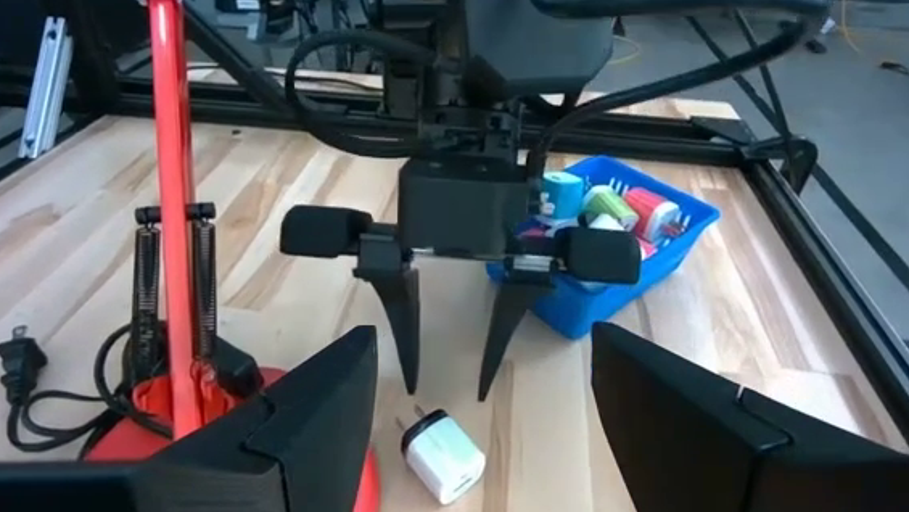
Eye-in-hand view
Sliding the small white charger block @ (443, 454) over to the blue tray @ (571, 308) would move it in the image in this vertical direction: up.
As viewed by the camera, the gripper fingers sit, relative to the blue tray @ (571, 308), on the left.
